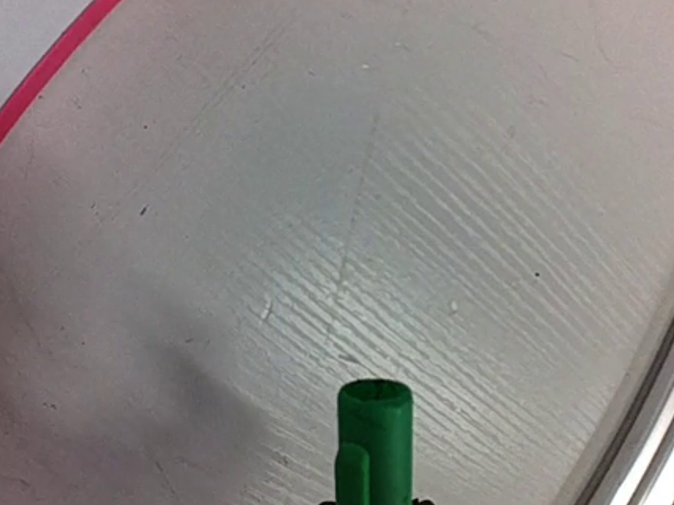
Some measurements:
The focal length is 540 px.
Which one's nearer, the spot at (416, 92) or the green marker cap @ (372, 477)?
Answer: The green marker cap @ (372, 477).
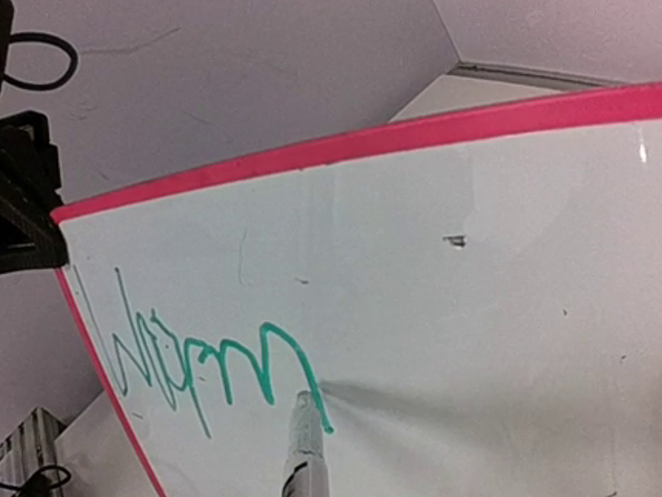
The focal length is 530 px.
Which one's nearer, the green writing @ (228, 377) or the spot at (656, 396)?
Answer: The spot at (656, 396).
